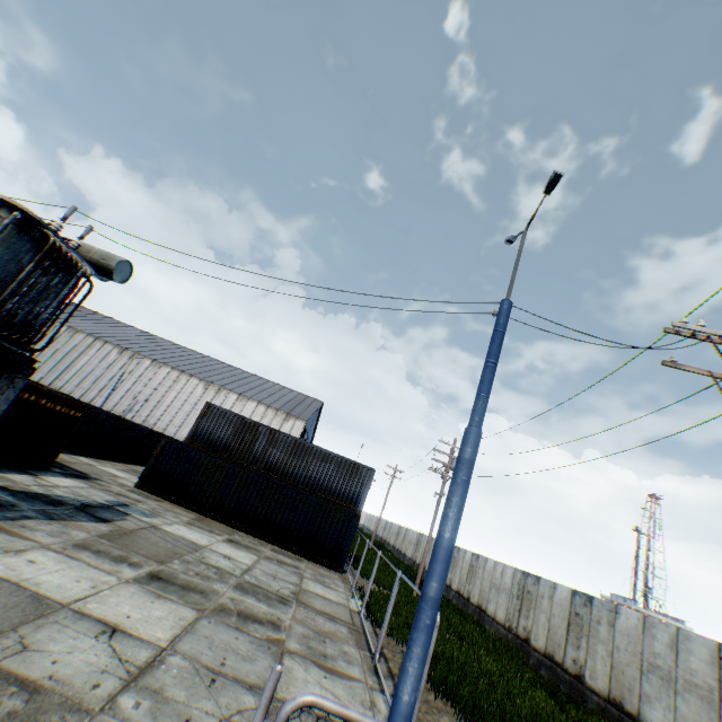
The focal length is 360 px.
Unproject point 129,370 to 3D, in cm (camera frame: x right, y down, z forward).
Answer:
(-3151, 130, 4906)

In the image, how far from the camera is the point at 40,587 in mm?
6539

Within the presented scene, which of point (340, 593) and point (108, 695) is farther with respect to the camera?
point (340, 593)

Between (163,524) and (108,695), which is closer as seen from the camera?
(108,695)

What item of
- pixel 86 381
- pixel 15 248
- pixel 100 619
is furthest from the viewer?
pixel 86 381

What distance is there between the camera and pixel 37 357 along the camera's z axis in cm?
4784

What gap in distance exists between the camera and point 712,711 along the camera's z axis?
30.2 ft

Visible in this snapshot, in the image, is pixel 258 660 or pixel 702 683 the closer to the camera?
pixel 258 660

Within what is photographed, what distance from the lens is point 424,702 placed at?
868cm

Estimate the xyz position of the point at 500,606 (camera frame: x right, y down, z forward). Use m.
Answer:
(7.66, 13.49, 19.84)

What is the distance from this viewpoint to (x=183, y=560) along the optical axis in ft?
36.6

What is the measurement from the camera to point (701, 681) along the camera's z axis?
9688mm

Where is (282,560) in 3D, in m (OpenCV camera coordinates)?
(-3.65, 9.26, 16.80)

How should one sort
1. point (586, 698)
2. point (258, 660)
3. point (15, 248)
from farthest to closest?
point (586, 698) → point (15, 248) → point (258, 660)

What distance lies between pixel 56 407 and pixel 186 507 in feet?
27.3

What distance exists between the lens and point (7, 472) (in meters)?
12.9

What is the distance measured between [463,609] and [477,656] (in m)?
12.2

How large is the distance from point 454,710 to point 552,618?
954 cm

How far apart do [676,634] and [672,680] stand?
119 cm

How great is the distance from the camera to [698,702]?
9.57m

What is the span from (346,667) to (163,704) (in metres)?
4.82

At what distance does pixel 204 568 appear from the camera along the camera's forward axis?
443 inches

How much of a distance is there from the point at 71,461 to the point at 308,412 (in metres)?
34.8
